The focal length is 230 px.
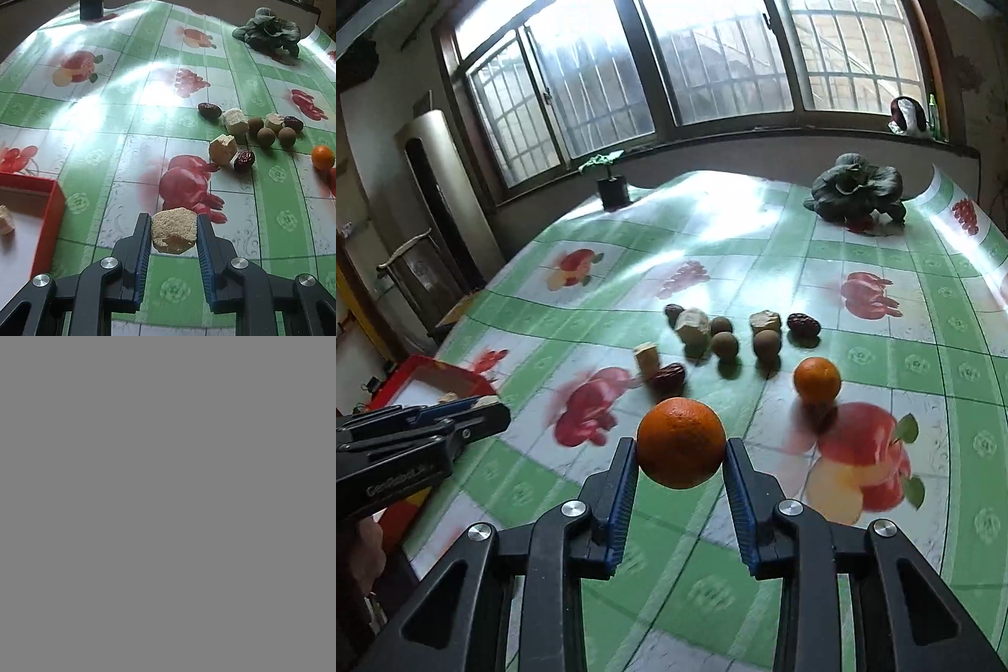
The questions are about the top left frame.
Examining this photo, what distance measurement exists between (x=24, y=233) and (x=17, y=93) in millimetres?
235

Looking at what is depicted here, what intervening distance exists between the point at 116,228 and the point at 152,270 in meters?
0.048

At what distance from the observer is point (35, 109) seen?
0.924ft

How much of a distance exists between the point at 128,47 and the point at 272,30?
0.354 meters

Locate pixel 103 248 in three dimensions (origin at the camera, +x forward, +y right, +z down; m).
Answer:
(0.176, -0.054, 0.067)

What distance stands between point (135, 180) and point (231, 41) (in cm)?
45.9

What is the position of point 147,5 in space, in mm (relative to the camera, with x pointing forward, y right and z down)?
(473, -56, -419)

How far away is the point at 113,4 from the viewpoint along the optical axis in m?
1.028

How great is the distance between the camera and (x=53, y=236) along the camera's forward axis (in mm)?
167

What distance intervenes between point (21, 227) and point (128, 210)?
0.106 meters

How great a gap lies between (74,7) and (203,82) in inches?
16.95

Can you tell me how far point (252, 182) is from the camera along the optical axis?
0.739ft

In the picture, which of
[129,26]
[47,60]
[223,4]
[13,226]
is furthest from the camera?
[223,4]

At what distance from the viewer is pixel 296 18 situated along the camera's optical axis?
1.016m

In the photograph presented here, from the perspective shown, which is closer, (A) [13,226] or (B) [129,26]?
(A) [13,226]

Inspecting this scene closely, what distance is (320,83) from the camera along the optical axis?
0.400 meters

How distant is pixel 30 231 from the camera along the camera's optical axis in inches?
6.74

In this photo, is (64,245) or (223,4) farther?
(223,4)

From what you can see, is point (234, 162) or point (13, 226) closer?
point (13, 226)

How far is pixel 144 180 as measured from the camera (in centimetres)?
22.2

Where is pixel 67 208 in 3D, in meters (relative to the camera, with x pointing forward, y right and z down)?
(0.197, -0.095, 0.038)

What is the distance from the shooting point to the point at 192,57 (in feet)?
1.319

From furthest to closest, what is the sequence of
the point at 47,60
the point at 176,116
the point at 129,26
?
the point at 129,26 → the point at 47,60 → the point at 176,116
